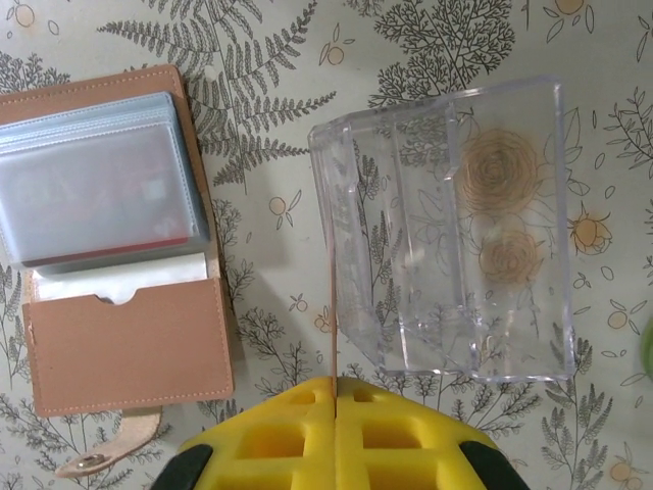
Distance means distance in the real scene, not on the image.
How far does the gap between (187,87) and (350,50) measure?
0.254 ft

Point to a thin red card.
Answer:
(335, 306)

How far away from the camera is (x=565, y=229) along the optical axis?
0.189 m

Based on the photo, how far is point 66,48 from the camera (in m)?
0.184

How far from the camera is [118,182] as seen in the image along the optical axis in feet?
0.594

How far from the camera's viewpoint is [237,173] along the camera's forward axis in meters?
0.192

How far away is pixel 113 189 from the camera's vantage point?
0.596 feet

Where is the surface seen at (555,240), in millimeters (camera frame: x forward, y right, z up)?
(190, 109, 2)

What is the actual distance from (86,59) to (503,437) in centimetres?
28.5

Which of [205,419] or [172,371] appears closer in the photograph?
[172,371]

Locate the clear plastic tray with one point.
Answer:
(449, 235)

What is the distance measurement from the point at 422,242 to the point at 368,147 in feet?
0.170

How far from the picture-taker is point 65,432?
0.753 ft

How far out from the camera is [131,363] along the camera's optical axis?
19.4 centimetres

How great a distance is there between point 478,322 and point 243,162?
140 millimetres

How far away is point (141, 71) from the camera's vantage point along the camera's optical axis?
17.9 cm

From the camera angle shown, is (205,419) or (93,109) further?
(205,419)

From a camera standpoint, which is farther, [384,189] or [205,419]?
[205,419]

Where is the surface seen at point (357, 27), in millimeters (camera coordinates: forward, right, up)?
(176, 12, 96)
